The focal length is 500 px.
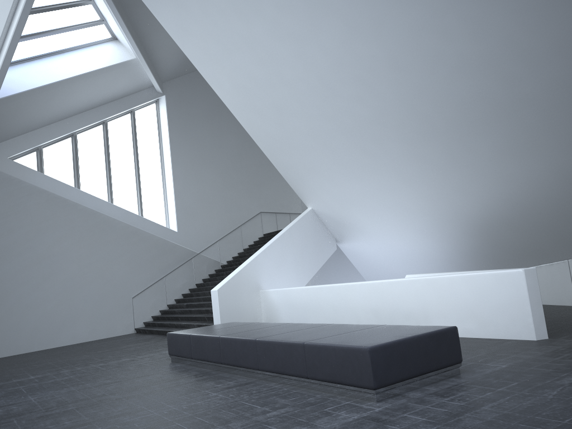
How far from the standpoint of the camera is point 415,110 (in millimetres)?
9884

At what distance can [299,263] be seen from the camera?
53.7ft

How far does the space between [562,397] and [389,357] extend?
1.63 metres

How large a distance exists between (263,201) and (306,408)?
19.7 metres

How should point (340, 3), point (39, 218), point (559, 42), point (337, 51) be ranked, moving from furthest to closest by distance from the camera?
point (39, 218) > point (337, 51) > point (340, 3) > point (559, 42)

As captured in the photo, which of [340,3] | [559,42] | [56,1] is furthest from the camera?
[56,1]

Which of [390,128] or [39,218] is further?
[39,218]

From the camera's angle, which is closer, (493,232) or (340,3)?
(340,3)

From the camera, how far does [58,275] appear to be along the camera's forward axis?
16.3m

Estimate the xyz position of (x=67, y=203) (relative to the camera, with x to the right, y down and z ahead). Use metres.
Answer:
(-7.46, -0.37, 16.91)

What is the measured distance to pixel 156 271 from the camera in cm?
1918

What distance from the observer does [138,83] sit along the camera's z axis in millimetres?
19455

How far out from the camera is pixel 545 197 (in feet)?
32.3

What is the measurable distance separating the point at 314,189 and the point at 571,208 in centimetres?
803

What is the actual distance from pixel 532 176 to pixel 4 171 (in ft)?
48.7

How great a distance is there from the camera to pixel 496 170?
32.9 feet

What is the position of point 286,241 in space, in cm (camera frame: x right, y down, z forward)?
(1, 85, 1589)

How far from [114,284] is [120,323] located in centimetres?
141

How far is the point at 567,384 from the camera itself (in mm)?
4992

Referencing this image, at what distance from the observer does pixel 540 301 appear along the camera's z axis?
25.0ft

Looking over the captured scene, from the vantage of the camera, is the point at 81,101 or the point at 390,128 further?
the point at 81,101

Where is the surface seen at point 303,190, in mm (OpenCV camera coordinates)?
(595, -822, 16750)

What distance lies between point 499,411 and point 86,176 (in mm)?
16980
